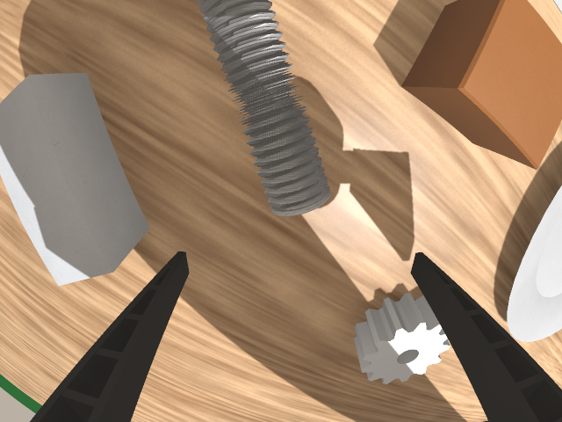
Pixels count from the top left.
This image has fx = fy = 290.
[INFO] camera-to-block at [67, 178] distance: 8 centimeters
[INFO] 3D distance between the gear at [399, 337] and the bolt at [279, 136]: 10 centimeters
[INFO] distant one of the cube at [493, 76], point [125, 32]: point [125, 32]
